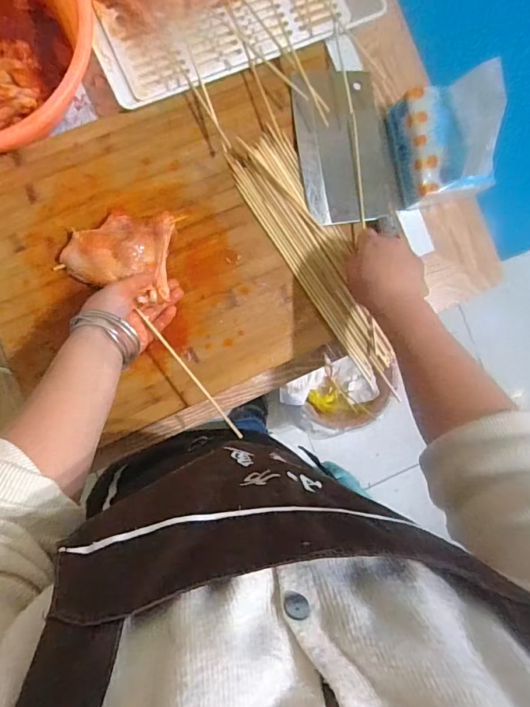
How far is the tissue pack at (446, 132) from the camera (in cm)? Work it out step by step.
Edges: (499, 58), (400, 208)
True span ≈ 21.3 cm
Span in pixels = √((499 - 400)² + (208 - 58)²) = 180 px
Focal length ≈ 450 px
Distance = focal length × true span / span in pixels = 450 × 21.3 / 180 = 53.2 cm
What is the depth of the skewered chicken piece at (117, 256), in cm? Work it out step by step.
Edges: (59, 256), (167, 256)
True span ≈ 11.9 cm
Span in pixels = 167 - 59 = 108 px
Distance = focal length × true span / span in pixels = 450 × 11.9 / 108 = 49.6 cm
